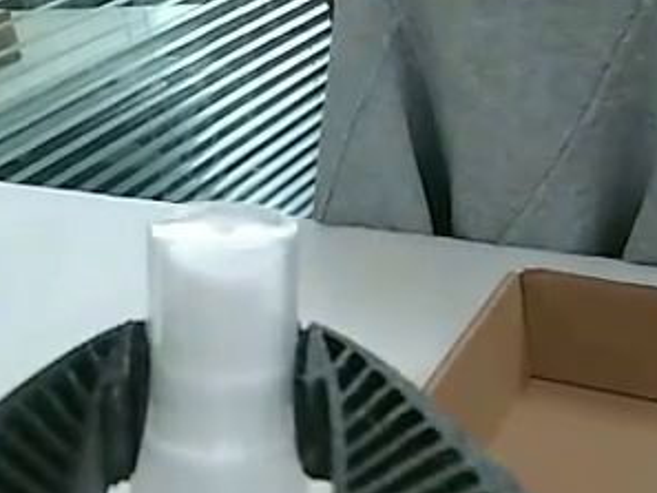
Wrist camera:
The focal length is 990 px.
Figure out whether the spot at pixel x=56, y=261 or the spot at pixel x=195, y=321 is nearer the camera.
=> The spot at pixel x=195, y=321.
please estimate depth for the spot at pixel x=189, y=319
=> 5.0 inches.
For this image, is the spot at pixel x=105, y=290 less than 54 inches away from the camera?
=> Yes.
For my depth test, please say which of the spot at pixel x=217, y=401 and the spot at pixel x=34, y=5 is the farther object.
=> The spot at pixel x=34, y=5.
At what distance from the camera does the spot at pixel x=60, y=67 appear?
=> 42.9 inches.
